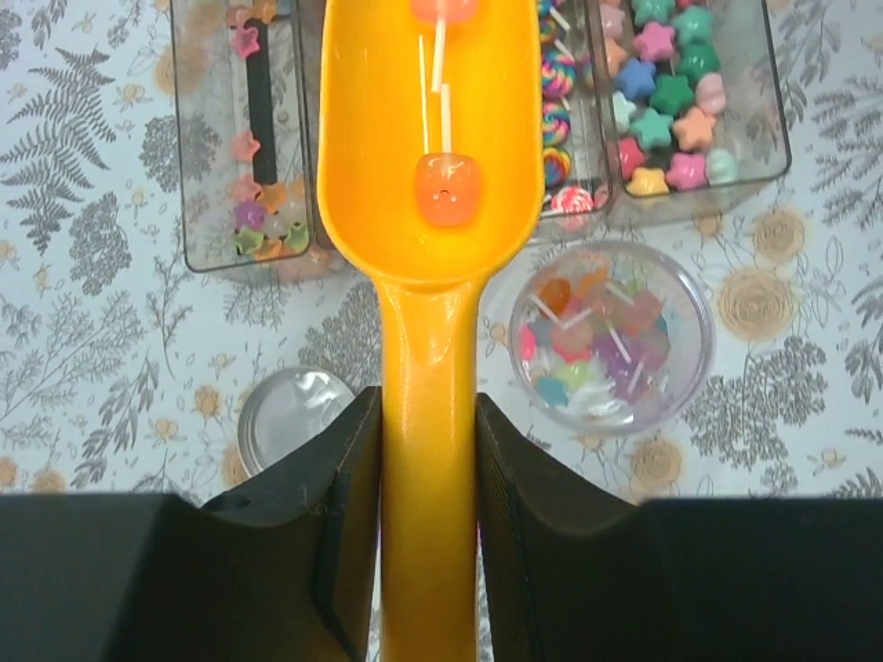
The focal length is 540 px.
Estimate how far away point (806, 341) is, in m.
0.30
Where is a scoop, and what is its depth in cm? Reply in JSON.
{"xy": [431, 269], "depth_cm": 13.1}
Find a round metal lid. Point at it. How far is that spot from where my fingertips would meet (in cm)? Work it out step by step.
Where the fingertips would meet: pixel (425, 401), depth ≈ 14.9 cm
Round metal lid: pixel (295, 403), depth ≈ 35.4 cm
Forward = object depth − fingertip depth = 35.4 − 14.9 = 20.5 cm
Right of the fingertips ≈ -8.7 cm
Down from the fingertips ≈ 2.6 cm
Total distance = √(forward² + right² + down²) = √(20.5² + (-8.7)² + 2.6²) = 22.4 cm
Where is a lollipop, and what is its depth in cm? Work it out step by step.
Pixel: (556, 117)
Edges: (556, 101), (556, 145)
Apparent span = 145 − 101 = 44 px
Actual span ≈ 2.6 cm
Distance = focal length × actual span / apparent span = 540 × 2.6 / 44 = 31.9 cm
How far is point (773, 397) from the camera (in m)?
0.30
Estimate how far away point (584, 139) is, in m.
0.33
